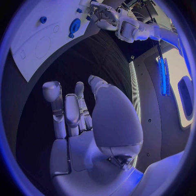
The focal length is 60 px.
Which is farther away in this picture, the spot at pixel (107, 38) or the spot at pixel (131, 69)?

the spot at pixel (131, 69)

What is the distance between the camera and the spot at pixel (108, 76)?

about 0.96 meters

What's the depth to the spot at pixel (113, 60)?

about 1.25 meters

